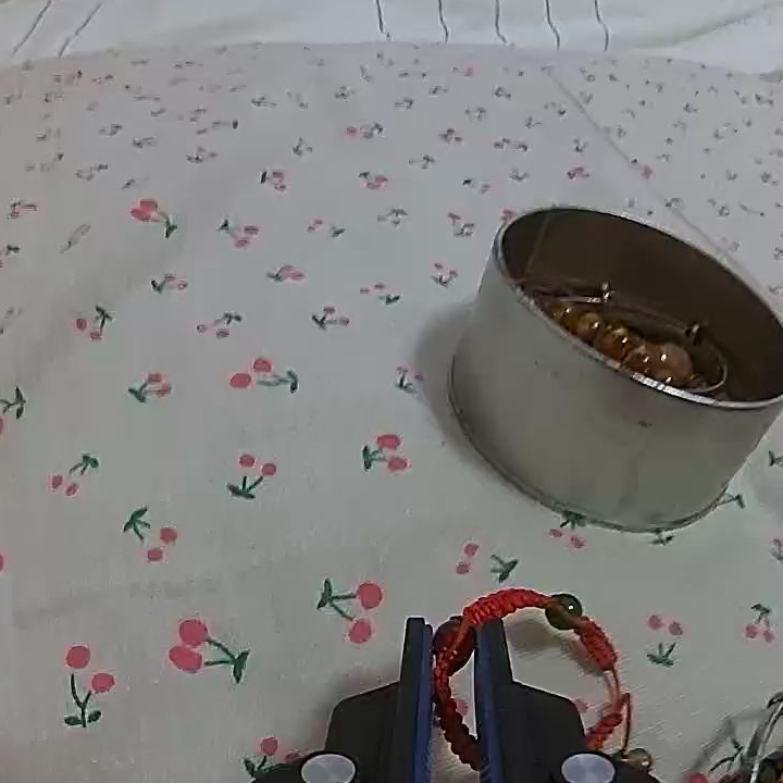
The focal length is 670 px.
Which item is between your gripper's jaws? A red braided cord bracelet is between the jaws.
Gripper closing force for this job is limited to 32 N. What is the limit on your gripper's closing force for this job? The closing force is limited to 32 N.
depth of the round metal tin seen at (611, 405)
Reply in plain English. Roughly 15.4 cm.
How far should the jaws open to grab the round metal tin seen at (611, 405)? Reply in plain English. About 8.6 cm, judging by the image.
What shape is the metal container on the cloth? Round, like a short cylinder
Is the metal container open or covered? Open, with no lid on
